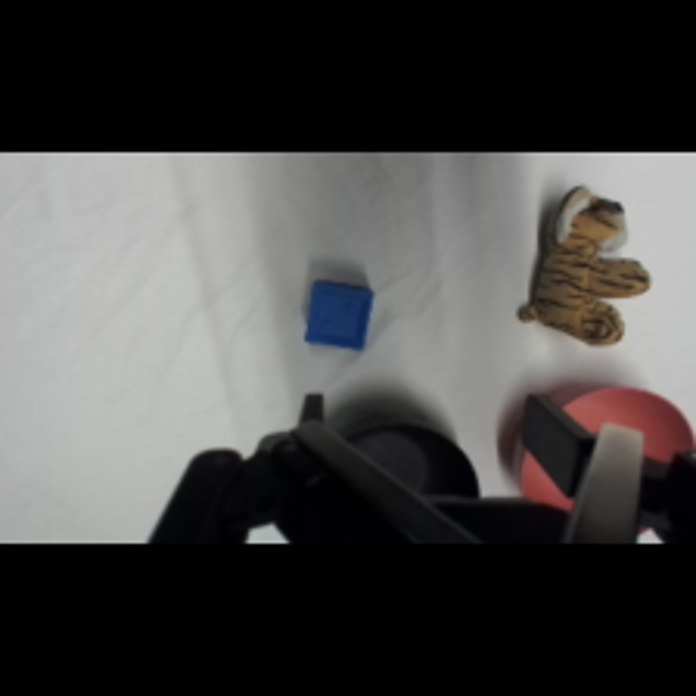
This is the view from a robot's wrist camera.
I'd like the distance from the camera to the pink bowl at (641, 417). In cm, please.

39.3 centimetres.

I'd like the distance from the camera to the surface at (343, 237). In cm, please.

37.6 centimetres.

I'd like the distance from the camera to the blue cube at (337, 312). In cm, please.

34.7 centimetres.

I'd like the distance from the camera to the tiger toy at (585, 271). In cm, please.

33.1 centimetres.

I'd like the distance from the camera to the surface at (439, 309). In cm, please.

39.4 centimetres.

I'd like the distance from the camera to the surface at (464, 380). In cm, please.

41.2 centimetres.

